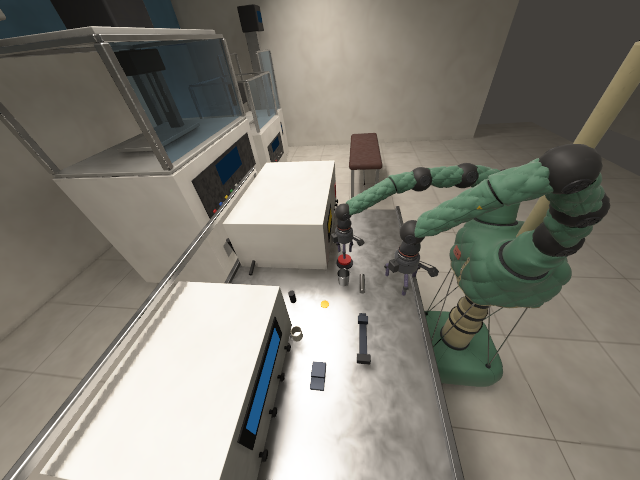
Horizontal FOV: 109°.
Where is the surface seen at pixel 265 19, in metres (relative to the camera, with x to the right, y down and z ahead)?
(-0.910, -3.681, 3.849)

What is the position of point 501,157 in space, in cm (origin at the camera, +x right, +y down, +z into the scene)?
(308.0, -140.0, 391.2)

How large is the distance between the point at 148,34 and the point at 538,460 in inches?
124.06

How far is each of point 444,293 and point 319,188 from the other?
5.039 feet

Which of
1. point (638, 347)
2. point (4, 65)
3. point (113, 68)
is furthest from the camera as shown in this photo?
point (4, 65)

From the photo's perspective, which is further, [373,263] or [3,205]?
[3,205]

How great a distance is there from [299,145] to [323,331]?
4918mm

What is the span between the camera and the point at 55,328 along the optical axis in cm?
210.2

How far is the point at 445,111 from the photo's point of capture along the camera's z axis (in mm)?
4398

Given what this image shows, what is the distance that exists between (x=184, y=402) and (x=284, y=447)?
0.34 meters

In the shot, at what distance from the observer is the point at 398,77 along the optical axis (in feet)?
13.59

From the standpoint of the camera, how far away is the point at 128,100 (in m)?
1.21

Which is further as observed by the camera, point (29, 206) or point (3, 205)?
point (29, 206)

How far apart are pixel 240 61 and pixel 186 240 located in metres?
4.12

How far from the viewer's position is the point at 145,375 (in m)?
0.63

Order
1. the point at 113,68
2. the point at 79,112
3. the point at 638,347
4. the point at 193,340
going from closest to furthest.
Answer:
the point at 193,340 → the point at 113,68 → the point at 638,347 → the point at 79,112

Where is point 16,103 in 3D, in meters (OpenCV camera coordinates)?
(-2.794, -1.257, 2.122)

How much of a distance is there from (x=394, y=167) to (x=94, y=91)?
4.19 meters

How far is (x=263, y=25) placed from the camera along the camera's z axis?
390.2 cm

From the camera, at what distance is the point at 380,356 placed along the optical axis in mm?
868

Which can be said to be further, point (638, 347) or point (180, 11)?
point (180, 11)

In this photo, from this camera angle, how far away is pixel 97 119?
2.79 m

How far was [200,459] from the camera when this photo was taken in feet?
1.60
